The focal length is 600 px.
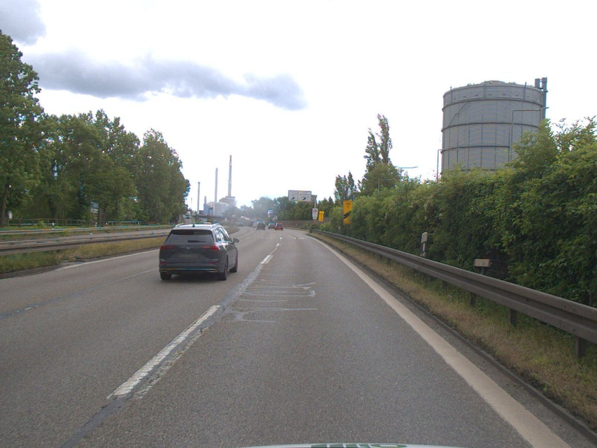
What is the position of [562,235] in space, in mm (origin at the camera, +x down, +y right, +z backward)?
(149, 3548, -7925)

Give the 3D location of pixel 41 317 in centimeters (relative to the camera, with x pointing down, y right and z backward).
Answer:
(144, -413, -994)

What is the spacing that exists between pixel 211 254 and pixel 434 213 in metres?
6.06

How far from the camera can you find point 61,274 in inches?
756

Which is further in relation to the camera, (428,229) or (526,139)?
(428,229)

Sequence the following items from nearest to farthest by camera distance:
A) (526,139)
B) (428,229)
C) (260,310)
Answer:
1. (526,139)
2. (260,310)
3. (428,229)

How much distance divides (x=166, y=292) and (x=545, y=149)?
849cm

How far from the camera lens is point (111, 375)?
6186 mm

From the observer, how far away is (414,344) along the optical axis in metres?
7.74

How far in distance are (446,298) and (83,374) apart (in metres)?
6.69

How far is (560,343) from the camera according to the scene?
6259 mm

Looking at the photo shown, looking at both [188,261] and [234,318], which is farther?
[188,261]

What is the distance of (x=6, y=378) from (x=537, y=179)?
6.77m

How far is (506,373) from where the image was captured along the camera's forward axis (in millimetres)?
6130

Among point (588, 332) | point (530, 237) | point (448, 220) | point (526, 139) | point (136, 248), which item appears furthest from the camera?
point (136, 248)

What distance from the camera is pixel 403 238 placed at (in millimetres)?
19753

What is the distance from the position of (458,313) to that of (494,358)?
7.99 feet

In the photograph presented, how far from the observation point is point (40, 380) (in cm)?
591

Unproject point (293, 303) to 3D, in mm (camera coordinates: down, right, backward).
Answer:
(1486, -101, -11852)

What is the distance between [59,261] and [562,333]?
19.0 meters

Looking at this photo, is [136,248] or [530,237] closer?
[530,237]

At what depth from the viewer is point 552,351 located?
20.3 ft

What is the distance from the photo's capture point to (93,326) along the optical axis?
9.11 m
